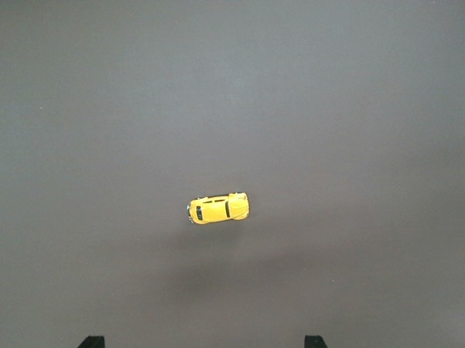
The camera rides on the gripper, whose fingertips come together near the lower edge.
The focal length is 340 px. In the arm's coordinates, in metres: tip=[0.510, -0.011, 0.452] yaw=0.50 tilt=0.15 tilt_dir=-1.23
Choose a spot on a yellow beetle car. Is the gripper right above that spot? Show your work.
Yellow beetle car: pixel (208, 209)
Going straight down, the gripper lands at: (226, 188)
Gap right in the picture ≈ -0.033 m
Gap up in the picture ≈ -0.032 m
Picture right, in the arm's axes = (cos(yaw), sin(yaw)) = (cos(0.50), sin(0.50)) = (0.878, 0.479)
Picture up, in the arm's axes = (-sin(yaw), cos(yaw)) = (-0.479, 0.878)
Move = gap right · picture right + gap up · picture up = -0.033 · (0.878, 0.479) + (-0.032) · (-0.479, 0.878) = (-0.014, -0.044) m
Target = tip + move = (0.510, -0.011) + (-0.014, -0.044) = (0.496, -0.055) m
Length of the move = √((-0.014)² + (-0.044)²) = 0.046 m
Lined up (within 0.02 m)? 0.046 ≥ 0.02, so no
